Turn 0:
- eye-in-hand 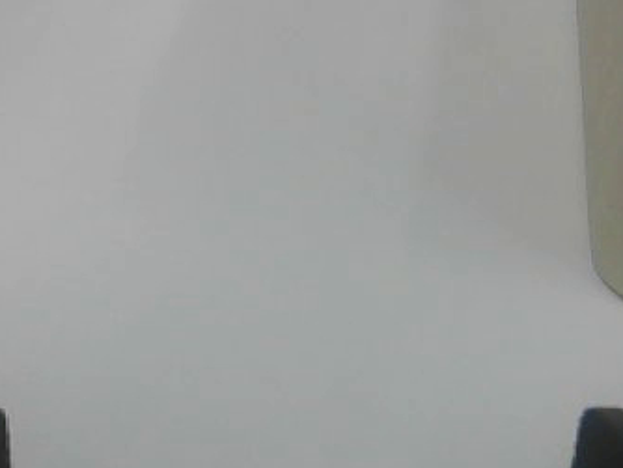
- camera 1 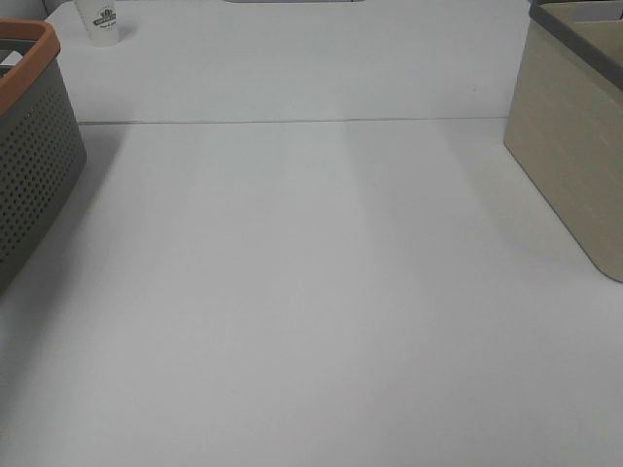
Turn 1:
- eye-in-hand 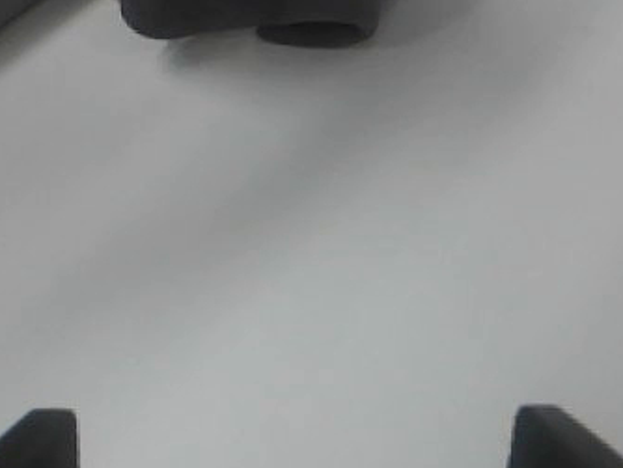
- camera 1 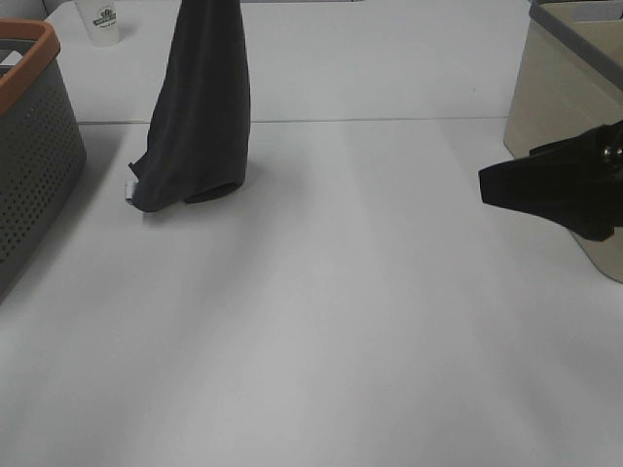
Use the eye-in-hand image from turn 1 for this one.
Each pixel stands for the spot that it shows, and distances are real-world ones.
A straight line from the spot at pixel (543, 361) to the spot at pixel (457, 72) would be 15 cm long.
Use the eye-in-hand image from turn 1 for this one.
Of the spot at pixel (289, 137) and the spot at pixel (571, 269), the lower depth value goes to the spot at pixel (571, 269).
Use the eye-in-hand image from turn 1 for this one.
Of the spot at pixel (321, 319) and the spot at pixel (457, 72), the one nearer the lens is the spot at pixel (321, 319).
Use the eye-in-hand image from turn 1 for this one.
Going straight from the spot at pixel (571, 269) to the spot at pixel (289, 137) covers 14 cm.
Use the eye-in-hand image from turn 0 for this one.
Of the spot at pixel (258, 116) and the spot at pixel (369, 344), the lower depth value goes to the spot at pixel (369, 344).
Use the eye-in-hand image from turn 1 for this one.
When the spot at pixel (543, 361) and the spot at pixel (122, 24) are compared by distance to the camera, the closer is the spot at pixel (543, 361).
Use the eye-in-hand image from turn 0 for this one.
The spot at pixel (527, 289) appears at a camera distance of 43 cm.
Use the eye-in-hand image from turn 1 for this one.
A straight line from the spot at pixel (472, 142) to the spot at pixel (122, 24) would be 21 cm long.
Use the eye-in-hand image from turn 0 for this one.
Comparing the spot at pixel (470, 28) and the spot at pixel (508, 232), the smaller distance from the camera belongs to the spot at pixel (508, 232).
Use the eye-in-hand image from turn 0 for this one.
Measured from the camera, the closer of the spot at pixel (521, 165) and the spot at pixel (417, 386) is the spot at pixel (417, 386).
